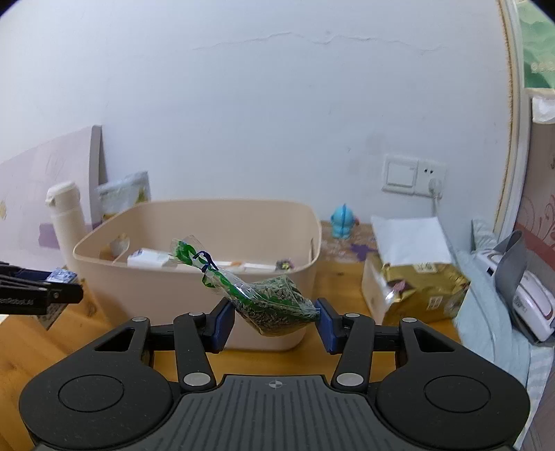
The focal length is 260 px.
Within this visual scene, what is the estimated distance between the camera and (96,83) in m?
0.531

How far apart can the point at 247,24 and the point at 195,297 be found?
0.607 meters

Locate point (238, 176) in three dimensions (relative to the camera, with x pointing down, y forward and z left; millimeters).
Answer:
(-170, 619, 89)

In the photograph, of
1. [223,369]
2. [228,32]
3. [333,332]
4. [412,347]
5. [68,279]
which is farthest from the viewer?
[228,32]

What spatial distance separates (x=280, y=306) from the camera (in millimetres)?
117

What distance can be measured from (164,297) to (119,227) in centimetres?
19.7

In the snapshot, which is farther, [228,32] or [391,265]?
[228,32]

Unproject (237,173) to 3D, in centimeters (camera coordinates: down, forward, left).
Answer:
(-17.5, 61.7, 9.0)

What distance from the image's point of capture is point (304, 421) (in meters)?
0.045

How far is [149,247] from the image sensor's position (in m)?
0.427

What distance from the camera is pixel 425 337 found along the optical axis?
0.078 meters

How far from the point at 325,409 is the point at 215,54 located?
0.676m

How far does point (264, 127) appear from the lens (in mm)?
560

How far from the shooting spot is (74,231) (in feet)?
1.167

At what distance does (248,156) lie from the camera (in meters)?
0.595

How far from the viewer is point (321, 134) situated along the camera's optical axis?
55.1 cm

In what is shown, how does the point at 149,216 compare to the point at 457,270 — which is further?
the point at 149,216

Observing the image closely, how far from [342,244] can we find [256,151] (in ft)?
0.961

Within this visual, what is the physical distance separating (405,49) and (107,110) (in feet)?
2.663

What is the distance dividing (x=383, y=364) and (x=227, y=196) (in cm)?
52.8

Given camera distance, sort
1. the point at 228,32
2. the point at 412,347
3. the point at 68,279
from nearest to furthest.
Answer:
1. the point at 412,347
2. the point at 68,279
3. the point at 228,32

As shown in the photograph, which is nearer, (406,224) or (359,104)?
(406,224)

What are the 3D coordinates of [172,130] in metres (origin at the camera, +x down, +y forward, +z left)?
(-0.293, 0.586, 0.262)
